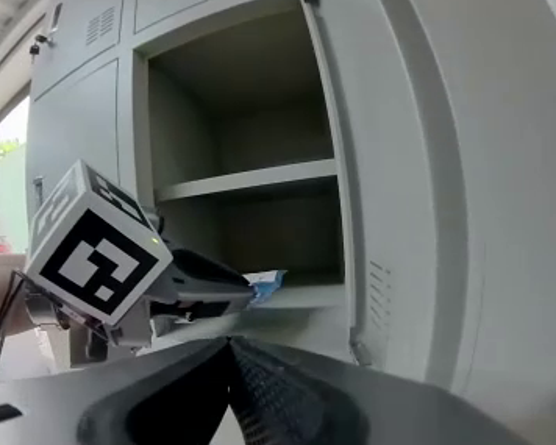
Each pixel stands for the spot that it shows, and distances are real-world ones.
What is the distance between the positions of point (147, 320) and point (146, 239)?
0.065 m

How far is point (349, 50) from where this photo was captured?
7.02 inches

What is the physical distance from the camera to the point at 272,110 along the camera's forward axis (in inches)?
24.58

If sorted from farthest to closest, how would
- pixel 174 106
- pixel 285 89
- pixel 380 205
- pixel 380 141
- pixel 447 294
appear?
pixel 285 89, pixel 174 106, pixel 380 205, pixel 380 141, pixel 447 294

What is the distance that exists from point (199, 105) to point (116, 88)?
0.253 meters

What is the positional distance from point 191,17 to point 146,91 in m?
0.120

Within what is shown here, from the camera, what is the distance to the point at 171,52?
0.279 metres

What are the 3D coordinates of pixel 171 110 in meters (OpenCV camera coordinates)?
(-0.179, -0.197, 0.356)

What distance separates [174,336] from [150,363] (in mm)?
251

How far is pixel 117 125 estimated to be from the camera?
26.2cm

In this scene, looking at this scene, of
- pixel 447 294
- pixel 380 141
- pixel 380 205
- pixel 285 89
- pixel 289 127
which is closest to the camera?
pixel 447 294

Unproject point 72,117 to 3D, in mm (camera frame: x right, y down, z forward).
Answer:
(-326, -175, 275)

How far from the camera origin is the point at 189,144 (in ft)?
1.431

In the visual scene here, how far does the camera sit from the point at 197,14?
0.777 ft

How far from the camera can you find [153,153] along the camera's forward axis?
30.5 centimetres

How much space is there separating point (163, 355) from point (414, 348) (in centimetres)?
11.9

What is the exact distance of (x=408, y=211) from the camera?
0.117m

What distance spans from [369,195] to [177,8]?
34.8 cm

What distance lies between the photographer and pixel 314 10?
0.717 ft

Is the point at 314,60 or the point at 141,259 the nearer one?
the point at 141,259

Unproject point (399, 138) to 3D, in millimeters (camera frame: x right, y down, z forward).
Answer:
(63, -43, 115)

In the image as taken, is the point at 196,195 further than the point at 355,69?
Yes

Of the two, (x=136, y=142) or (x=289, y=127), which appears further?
(x=289, y=127)
